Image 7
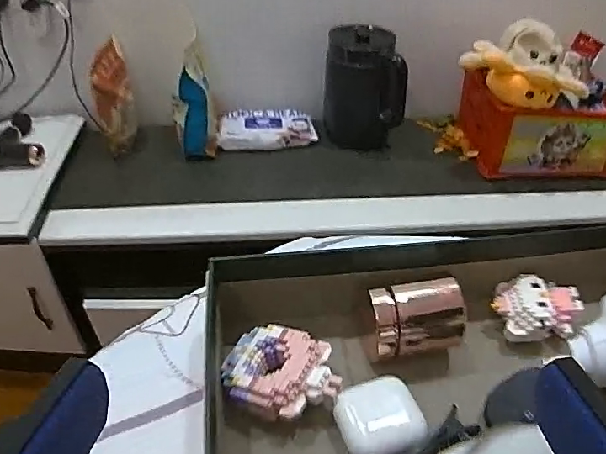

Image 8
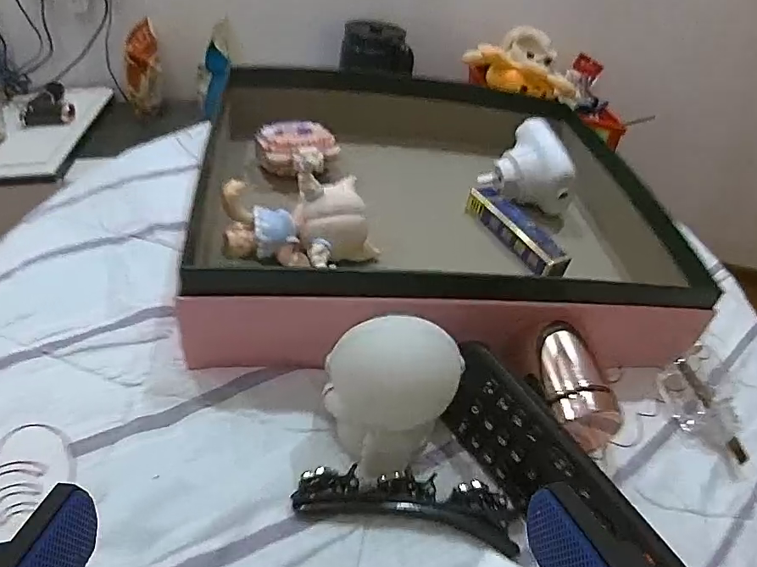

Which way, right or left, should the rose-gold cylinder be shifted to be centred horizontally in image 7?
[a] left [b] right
a
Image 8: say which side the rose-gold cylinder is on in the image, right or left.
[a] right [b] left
a
